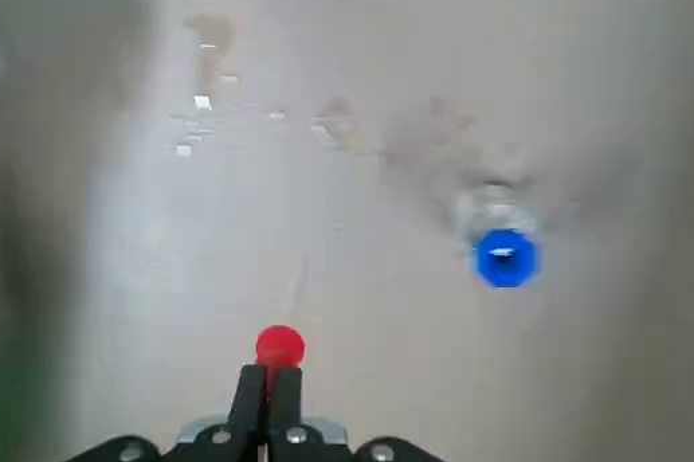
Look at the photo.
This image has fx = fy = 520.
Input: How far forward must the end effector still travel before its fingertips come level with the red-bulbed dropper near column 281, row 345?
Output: 16 mm
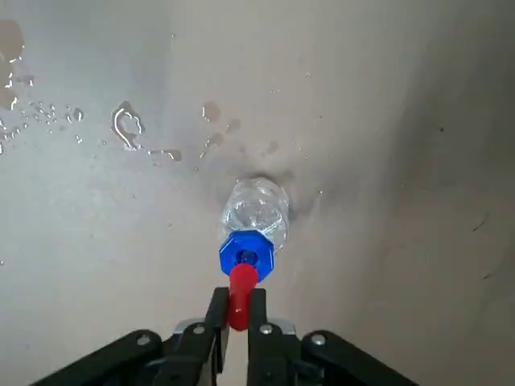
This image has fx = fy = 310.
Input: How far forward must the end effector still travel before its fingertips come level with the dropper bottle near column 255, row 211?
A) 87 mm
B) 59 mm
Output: A)
